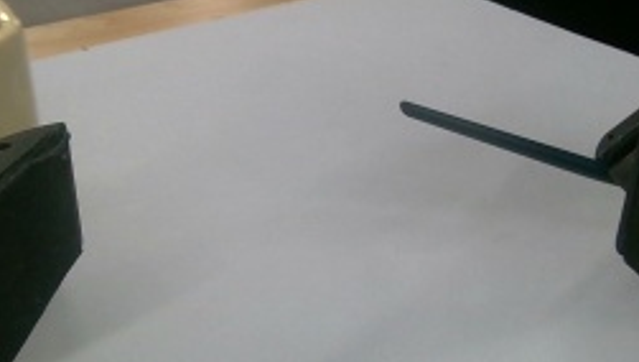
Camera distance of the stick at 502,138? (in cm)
approximately 22.1 centimeters

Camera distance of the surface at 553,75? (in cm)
approximately 44.7 centimeters

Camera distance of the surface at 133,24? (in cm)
approximately 47.8 centimeters

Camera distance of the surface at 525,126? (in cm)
approximately 38.1 centimeters

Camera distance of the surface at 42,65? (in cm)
approximately 36.2 centimeters

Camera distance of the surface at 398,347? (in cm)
approximately 22.7 centimeters

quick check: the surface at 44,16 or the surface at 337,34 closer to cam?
the surface at 337,34

